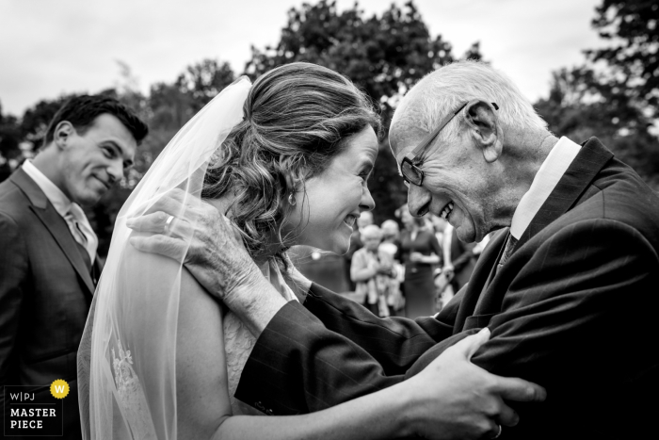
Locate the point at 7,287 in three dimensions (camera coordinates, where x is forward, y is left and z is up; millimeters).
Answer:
(3137, 1948, -410)

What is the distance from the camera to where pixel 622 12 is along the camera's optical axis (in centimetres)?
2608

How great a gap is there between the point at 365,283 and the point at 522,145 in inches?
302

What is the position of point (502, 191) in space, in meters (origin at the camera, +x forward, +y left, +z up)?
(2.51, -0.84, 0.14)

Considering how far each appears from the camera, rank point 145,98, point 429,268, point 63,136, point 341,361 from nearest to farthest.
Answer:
1. point 341,361
2. point 63,136
3. point 429,268
4. point 145,98

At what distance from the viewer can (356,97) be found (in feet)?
8.43

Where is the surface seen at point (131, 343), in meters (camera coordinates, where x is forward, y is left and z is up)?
(2.13, 0.81, -0.51)

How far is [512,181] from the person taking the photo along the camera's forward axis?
8.18ft

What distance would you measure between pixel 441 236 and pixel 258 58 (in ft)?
22.7

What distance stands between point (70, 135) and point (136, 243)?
8.48ft

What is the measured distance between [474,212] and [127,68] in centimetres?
4580

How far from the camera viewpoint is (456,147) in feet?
8.27

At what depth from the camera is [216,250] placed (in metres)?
2.09

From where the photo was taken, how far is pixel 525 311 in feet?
6.05

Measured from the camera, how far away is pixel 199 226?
207 cm

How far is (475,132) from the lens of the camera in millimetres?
2479

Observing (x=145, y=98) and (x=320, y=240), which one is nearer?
(x=320, y=240)

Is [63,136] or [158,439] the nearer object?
[158,439]

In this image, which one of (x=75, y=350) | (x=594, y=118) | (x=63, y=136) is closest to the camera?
(x=75, y=350)

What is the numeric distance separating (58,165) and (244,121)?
2280 mm

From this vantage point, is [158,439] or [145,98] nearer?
[158,439]

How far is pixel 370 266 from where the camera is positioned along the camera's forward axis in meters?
9.82

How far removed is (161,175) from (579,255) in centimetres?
180
